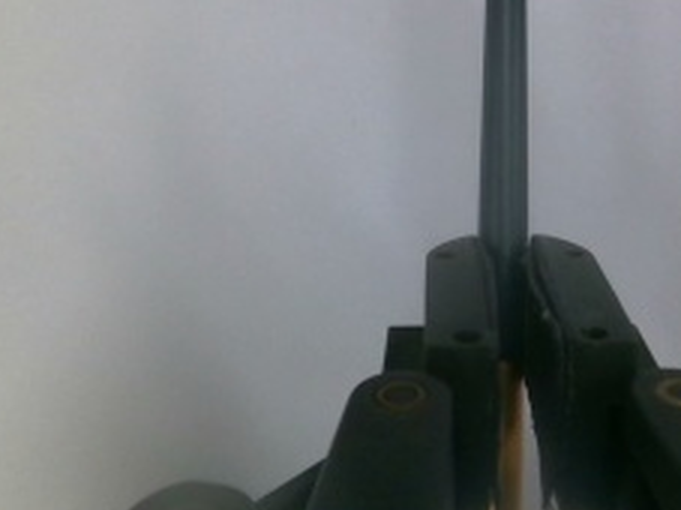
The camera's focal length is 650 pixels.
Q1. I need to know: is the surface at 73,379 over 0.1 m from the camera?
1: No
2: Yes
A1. 2: Yes

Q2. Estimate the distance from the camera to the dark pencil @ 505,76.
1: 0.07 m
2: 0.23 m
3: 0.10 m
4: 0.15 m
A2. 3: 0.10 m

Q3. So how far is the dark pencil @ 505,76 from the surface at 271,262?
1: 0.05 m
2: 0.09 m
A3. 2: 0.09 m

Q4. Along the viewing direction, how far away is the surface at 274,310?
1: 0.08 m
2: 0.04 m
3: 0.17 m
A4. 3: 0.17 m

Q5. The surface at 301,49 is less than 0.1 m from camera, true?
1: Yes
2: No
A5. 2: No

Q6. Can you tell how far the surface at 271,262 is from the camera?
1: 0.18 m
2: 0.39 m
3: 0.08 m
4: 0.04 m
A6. 1: 0.18 m

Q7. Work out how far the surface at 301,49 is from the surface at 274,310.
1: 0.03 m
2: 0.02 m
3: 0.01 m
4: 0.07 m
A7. 4: 0.07 m

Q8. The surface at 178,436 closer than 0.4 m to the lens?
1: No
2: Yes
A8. 2: Yes

